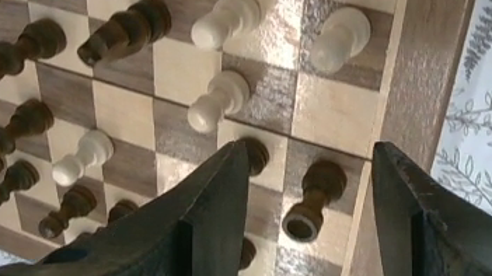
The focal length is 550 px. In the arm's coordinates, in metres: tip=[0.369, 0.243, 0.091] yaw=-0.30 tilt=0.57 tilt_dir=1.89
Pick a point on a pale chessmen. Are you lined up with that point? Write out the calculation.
Pale chessmen: pixel (93, 149)
Spot straight below the gripper: (360, 82)
Error right in the image ≈ -0.120 m
Error up in the image ≈ -0.045 m
Image right, in the arm's axes = (cos(yaw), sin(yaw)) = (cos(-0.30), sin(-0.30)) = (0.955, -0.296)
Image up, in the arm's axes = (-sin(yaw), cos(yaw)) = (0.296, 0.955)
Move = error right · image right + error up · image up = -0.120 · (0.955, -0.296) + (-0.045) · (0.296, 0.955) = (-0.128, -0.007) m
New position = tip + move = (0.369, 0.243) + (-0.128, -0.007) = (0.241, 0.236) m
Distance to move = √((-0.128)² + (-0.007)²) = 0.128 m
Lined up (within 0.02 m)? 0.128 ≥ 0.02, so no
